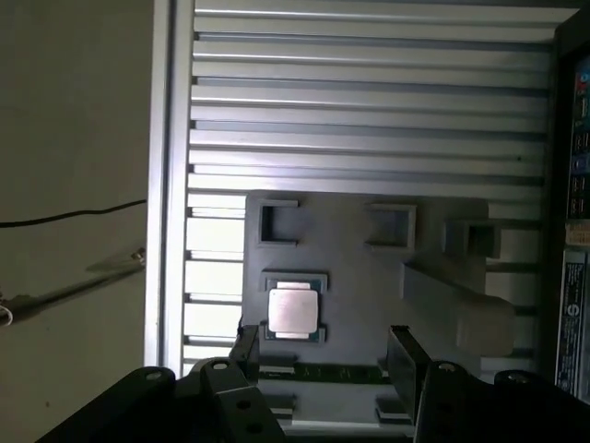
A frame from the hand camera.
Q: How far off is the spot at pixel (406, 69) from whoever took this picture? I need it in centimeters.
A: 32.5
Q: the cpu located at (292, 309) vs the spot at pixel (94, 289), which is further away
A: spot at pixel (94, 289)
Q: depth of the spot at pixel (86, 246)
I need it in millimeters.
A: 1160
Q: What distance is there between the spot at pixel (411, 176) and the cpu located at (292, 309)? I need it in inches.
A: 6.2
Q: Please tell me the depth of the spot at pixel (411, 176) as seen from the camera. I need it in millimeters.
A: 328
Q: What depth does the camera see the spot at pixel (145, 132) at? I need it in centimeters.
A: 115.4
